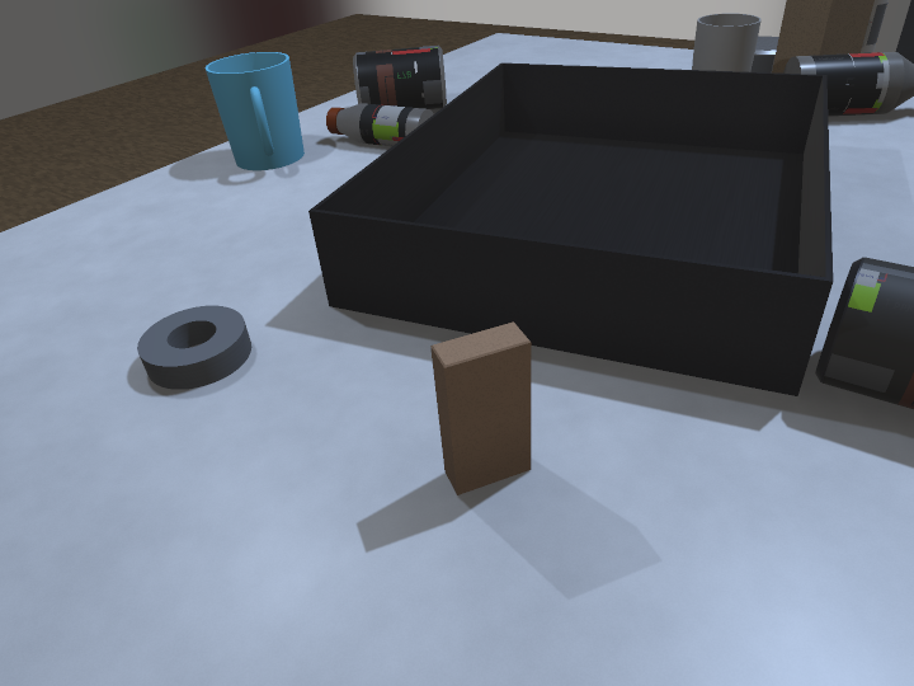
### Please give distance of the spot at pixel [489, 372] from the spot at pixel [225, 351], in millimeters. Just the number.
207

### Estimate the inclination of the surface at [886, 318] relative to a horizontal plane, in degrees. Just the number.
48

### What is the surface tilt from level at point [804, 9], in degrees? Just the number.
90

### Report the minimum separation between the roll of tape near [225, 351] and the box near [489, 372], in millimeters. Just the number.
172

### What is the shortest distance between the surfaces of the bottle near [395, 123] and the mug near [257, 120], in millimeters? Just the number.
32

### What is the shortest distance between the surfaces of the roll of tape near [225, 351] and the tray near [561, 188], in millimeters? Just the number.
63

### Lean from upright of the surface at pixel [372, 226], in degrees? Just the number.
1

